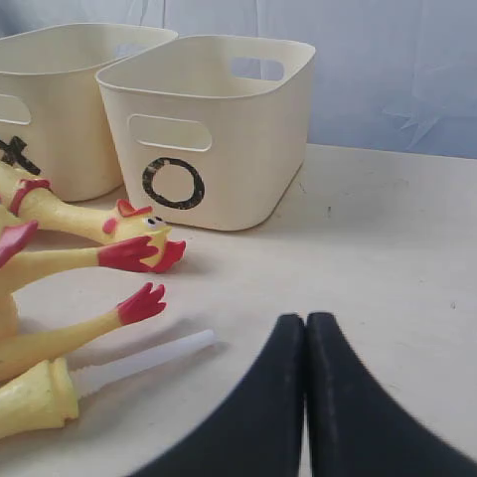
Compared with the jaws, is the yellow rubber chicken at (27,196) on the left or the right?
left
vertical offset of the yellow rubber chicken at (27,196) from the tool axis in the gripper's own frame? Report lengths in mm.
66 down
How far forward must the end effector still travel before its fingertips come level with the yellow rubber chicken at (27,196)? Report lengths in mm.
327
